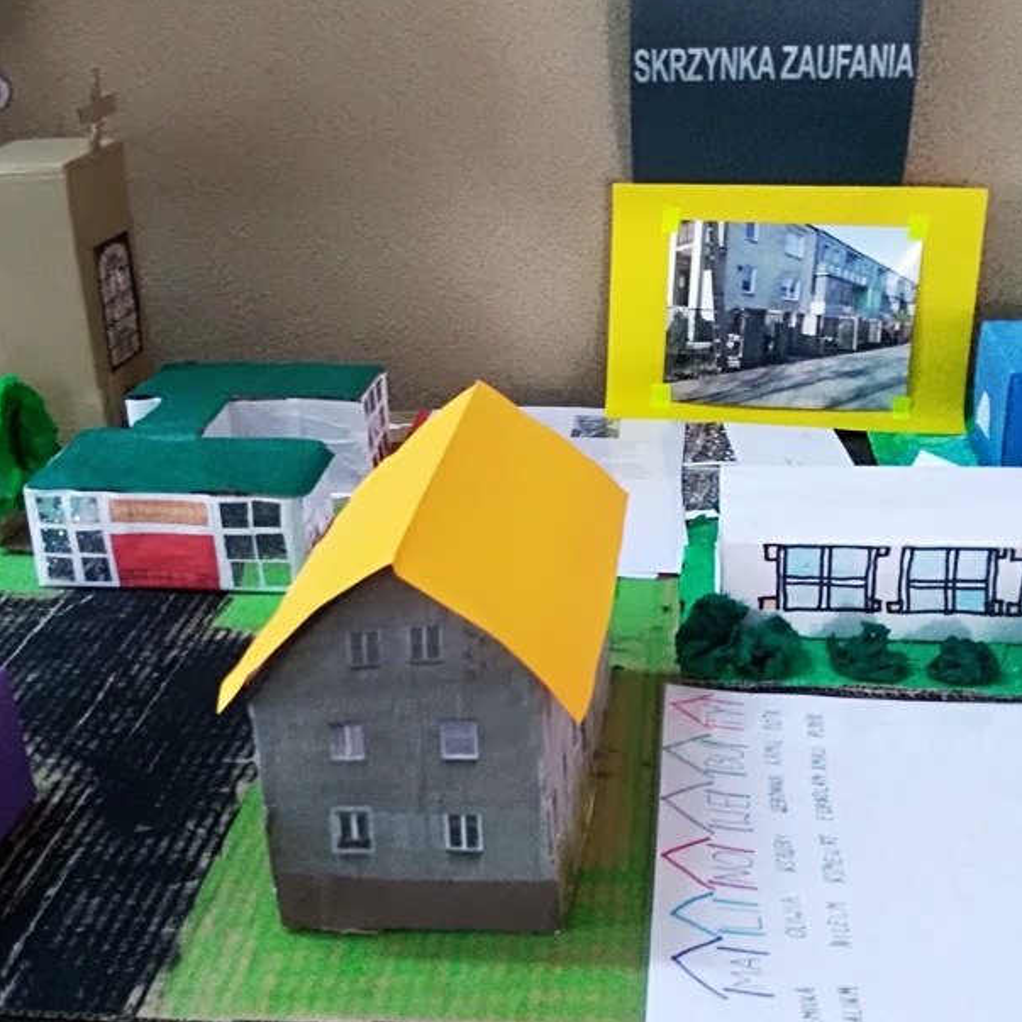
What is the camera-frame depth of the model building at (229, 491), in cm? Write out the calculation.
Opposite edges: (36, 472), (363, 479)
Physical size across the view ~ 26.8 cm
Apparent size = sqrt((363 - 36)**2 + (479 - 472)**2) = 327 px
Focal length ~ 1300 px
Distance from the camera = focal length * physical size / apparent size = 1300 * 26.8 / 327 = 106.5 cm
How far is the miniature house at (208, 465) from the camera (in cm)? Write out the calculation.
Opposite edges: (34, 474), (370, 472)
Physical size across the view ~ 27.5 cm
Apparent size = sqrt((370 - 34)**2 + (474 - 472)**2) = 336 px
Distance from the camera = focal length * physical size / apparent size = 1300 * 27.5 / 336 = 106.4 cm
